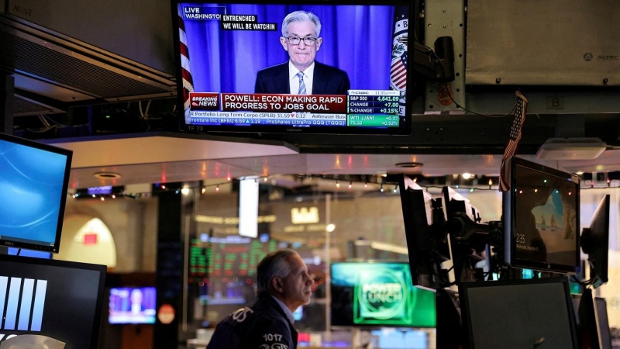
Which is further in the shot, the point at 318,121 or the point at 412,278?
the point at 318,121

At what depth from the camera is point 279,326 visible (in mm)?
3873

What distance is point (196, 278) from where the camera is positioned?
9945 millimetres

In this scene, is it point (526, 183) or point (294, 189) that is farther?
point (294, 189)

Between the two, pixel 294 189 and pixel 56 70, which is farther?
pixel 294 189

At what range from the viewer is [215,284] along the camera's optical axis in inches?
409

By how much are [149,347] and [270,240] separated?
110 inches

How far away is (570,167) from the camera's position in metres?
5.95

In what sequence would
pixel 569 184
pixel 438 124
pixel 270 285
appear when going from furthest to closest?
pixel 438 124 → pixel 270 285 → pixel 569 184

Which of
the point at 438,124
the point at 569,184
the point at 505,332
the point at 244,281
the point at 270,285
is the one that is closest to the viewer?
the point at 505,332

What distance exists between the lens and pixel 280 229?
36.6 ft

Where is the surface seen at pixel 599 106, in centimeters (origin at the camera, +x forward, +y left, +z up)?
(435, -162, 38)

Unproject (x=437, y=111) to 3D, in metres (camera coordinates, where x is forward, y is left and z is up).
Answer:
(4.30, -0.71, 0.35)

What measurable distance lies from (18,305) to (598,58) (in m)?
3.13

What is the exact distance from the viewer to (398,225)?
10.7 metres

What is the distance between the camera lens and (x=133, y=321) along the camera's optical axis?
8.84 m

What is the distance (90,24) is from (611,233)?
6.94m

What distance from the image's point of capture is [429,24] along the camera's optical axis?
427 cm

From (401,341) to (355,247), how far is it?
225 cm

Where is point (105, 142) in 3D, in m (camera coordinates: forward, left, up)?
(5.18, 1.36, 0.21)

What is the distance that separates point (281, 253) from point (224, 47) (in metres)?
1.24

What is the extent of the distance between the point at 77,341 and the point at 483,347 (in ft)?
4.57

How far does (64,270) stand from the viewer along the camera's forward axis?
2605 millimetres
